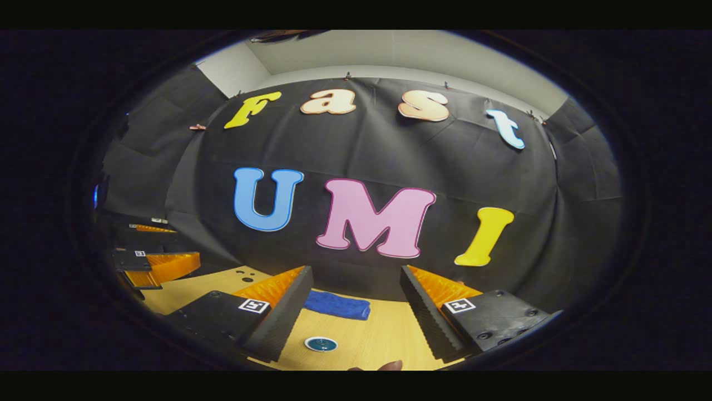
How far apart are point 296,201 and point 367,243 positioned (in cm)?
30.1

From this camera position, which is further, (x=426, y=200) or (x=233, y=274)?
(x=233, y=274)

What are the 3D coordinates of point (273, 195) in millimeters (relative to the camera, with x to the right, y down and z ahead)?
(-322, -83, 598)

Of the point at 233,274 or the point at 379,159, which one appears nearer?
the point at 379,159

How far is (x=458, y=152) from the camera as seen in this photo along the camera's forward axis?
0.485 meters

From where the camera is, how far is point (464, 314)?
5.3 cm

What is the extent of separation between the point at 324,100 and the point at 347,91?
11.2 cm

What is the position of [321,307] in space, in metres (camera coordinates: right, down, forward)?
(-0.142, 0.428, 0.563)

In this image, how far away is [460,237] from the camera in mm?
531

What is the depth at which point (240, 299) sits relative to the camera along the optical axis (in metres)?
0.065

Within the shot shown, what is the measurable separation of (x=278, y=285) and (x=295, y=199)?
0.519 m

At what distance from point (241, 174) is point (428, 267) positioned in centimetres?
89.1

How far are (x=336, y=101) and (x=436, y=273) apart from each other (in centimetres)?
88.6

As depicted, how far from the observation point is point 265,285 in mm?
99

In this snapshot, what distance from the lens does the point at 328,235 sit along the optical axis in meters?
0.581

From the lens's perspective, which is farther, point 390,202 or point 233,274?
point 233,274

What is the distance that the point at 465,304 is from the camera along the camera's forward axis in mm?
61

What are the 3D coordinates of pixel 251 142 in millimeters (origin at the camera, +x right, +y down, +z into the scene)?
(-480, -369, 581)

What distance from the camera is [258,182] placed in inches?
23.64

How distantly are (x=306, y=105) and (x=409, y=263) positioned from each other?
0.841 m

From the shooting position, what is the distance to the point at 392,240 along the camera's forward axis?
22.01 inches
